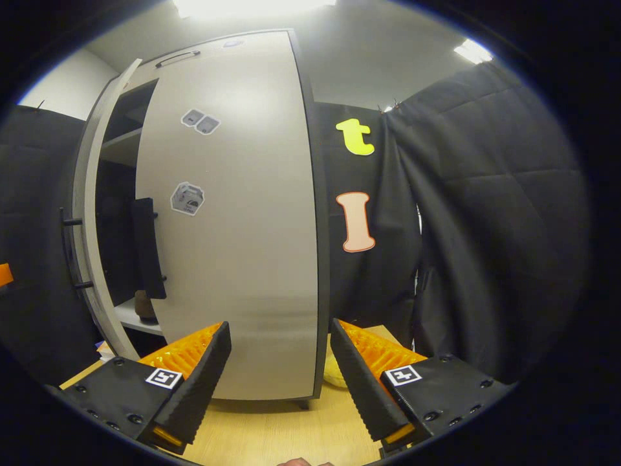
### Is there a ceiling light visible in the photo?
Yes, a lit ceiling light is visible near the top of the photo.

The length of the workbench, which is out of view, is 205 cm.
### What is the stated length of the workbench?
The stated length is 205 cm.

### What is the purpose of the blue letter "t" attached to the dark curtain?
The letter "t" on the dark curtain is yellow-green rather than blue, and its purpose is not evident from the photo.

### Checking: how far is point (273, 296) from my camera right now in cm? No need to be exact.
Approx. 26 centimetres.

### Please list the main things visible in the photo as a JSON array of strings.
["cabinet", "dark curtains", "letter-shaped decorations", "stickers", "gripper fingers", "square printed markers", "ceiling lights", "wooden floor"]

